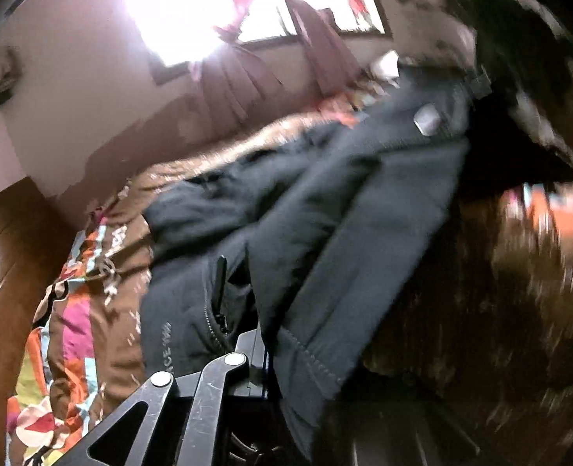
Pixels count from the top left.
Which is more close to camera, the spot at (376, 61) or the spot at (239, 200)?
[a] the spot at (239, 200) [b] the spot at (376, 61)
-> [a] the spot at (239, 200)
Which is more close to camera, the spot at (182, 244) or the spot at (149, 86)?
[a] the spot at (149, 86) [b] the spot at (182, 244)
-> [b] the spot at (182, 244)
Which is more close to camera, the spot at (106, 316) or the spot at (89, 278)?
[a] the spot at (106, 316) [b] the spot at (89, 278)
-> [a] the spot at (106, 316)
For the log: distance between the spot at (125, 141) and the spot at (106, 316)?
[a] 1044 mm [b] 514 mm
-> [a] 1044 mm
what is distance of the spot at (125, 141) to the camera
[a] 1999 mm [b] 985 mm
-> [b] 985 mm
